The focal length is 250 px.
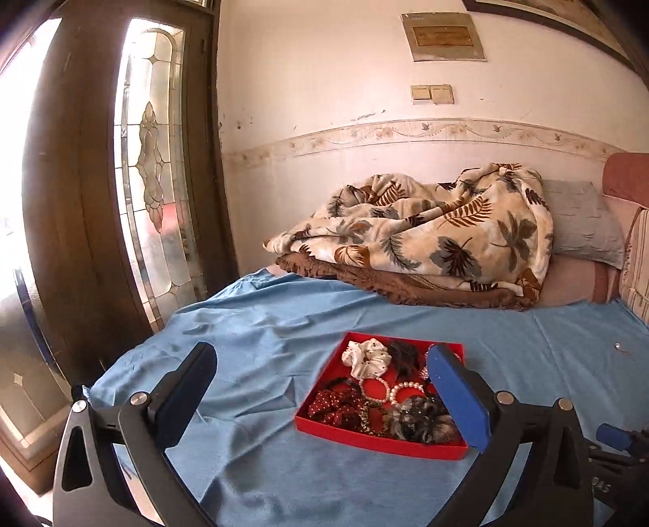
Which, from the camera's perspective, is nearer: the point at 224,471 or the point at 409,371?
the point at 224,471

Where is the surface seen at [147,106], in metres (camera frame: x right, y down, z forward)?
(-0.758, -0.720, 0.696)

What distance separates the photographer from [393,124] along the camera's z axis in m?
0.838

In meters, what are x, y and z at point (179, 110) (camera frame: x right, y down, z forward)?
(-0.672, -0.758, 0.843)

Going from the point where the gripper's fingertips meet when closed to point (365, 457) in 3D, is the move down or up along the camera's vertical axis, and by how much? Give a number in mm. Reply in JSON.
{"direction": "down", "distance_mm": 205}

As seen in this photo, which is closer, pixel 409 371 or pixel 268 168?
pixel 409 371

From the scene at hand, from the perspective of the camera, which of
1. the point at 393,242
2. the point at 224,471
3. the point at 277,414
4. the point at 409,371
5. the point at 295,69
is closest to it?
the point at 224,471

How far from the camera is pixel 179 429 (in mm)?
64

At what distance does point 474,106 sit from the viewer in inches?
26.44

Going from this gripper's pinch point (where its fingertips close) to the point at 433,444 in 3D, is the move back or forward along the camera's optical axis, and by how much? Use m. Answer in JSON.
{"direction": "forward", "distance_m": 0.095}

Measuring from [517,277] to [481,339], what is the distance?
0.257 meters

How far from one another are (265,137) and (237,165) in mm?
231

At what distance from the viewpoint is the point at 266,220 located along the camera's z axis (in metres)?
1.231

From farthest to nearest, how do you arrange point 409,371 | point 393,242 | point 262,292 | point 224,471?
point 262,292
point 393,242
point 409,371
point 224,471

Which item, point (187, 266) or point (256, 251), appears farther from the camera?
point (256, 251)

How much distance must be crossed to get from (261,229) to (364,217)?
0.668 m

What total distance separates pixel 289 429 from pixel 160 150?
1123 millimetres

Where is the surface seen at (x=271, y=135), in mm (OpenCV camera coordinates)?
(-249, -665, 1070)

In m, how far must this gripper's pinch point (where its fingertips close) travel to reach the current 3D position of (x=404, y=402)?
0.257

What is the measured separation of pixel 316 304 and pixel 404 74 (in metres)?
0.961

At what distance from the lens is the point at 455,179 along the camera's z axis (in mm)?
805

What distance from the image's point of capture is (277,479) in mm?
223

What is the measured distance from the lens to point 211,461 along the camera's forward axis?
24.1cm

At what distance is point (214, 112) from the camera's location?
1.010 metres

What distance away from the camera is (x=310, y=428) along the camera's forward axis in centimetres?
29.3

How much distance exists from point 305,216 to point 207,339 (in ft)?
2.471

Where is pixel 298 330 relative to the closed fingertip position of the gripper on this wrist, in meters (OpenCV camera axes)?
(-0.056, 0.102, 0.437)
